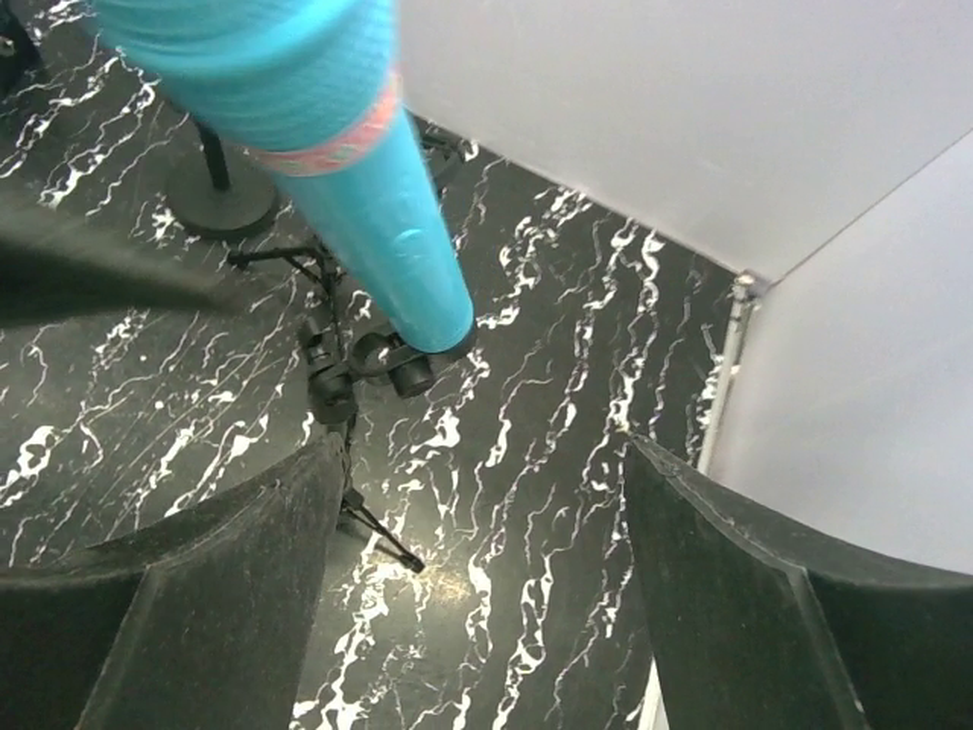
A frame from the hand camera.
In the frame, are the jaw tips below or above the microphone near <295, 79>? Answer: below
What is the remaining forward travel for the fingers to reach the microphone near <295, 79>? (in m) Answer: 0.011 meters
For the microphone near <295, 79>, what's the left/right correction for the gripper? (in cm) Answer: left by 2.8 centimeters
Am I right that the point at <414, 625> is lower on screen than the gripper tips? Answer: yes
